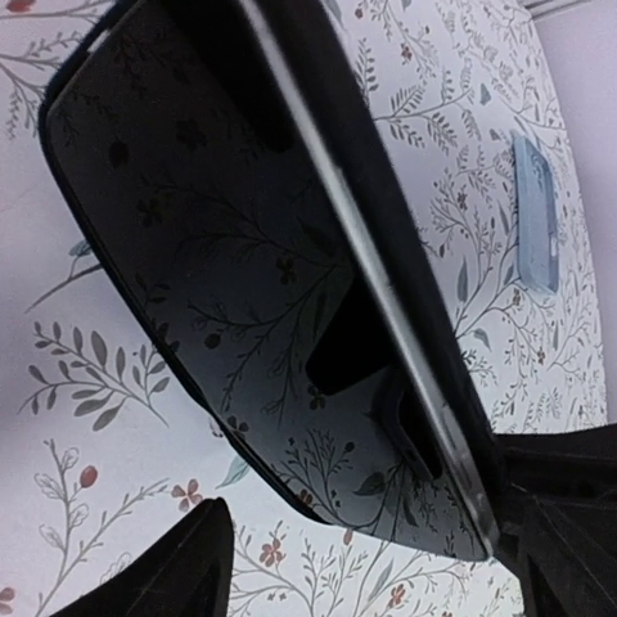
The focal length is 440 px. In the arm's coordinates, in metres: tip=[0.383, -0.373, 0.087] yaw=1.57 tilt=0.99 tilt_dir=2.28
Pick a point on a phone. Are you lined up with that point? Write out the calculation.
Phone: pixel (219, 161)
Going straight down, the gripper lands at: (206, 461)
Gap right in the picture: about -0.048 m, after correcting for the viewing angle (in raw pixels, the point is right of the landing spot)
Gap up in the picture: about 0.067 m
Picture right, in the arm's axes = (cos(yaw), sin(yaw)) = (cos(1.57), sin(1.57)) = (0.001, 1.000)
Picture up, in the arm's axes = (-sin(yaw), cos(yaw)) = (-1.000, 0.001)
Move = gap right * picture right + gap up * picture up = -0.048 * (0.001, 1.000) + 0.067 * (-1.000, 0.001) = (-0.067, -0.048) m
New position = tip + move = (0.383, -0.373) + (-0.067, -0.048) = (0.316, -0.421) m
Length of the move = sqrt((-0.067)^2 + (-0.048)^2) = 0.082 m
Lined up (within 0.02 m)? 0.082 >= 0.02, so no
